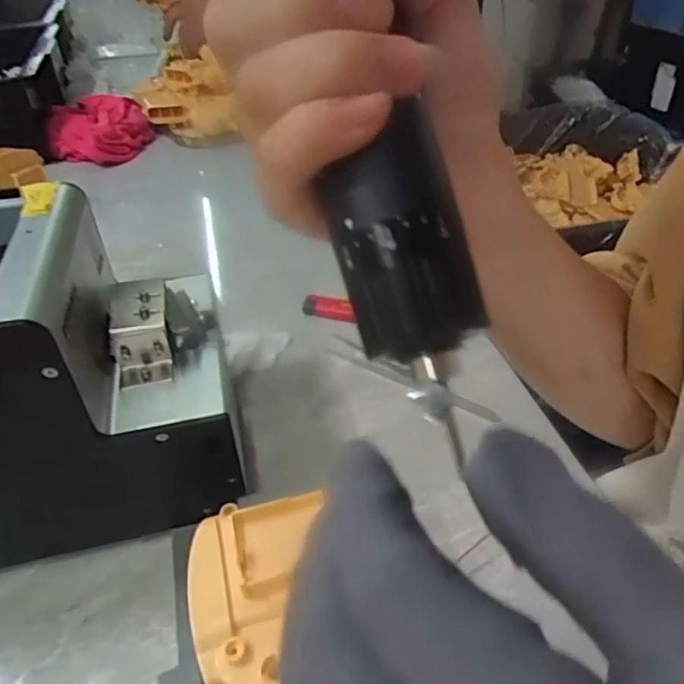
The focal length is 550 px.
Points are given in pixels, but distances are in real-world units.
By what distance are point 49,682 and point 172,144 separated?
25.59 inches

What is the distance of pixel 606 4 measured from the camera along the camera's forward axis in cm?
224.8

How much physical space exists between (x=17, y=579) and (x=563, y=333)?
0.936 ft

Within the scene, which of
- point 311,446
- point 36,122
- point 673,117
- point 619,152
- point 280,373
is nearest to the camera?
point 311,446

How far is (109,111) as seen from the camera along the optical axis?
0.719 m

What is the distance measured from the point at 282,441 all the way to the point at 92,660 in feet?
0.469

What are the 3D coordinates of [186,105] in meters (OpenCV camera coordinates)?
(-0.219, -0.334, 0.780)

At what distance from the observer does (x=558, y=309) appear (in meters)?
0.223

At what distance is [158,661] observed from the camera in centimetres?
24.6

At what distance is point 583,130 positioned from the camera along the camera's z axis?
1.006 meters

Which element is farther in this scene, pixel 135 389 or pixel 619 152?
pixel 619 152

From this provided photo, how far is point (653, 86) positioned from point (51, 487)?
181.7cm

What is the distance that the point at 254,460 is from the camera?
1.070 feet

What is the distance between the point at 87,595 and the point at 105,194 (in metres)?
0.478

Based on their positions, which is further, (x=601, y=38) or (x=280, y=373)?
(x=601, y=38)

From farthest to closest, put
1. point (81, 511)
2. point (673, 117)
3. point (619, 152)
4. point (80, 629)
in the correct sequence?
1. point (673, 117)
2. point (619, 152)
3. point (81, 511)
4. point (80, 629)

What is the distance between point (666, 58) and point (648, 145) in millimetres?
947

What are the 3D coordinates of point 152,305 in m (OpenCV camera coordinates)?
(-0.094, -0.018, 0.276)

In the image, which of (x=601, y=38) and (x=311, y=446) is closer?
(x=311, y=446)

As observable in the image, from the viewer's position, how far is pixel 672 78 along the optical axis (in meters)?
1.511

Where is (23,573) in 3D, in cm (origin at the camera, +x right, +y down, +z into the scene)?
(-16.0, 11.7, 27.9)

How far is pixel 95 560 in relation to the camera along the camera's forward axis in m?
0.283

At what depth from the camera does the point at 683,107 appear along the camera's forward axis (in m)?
1.516
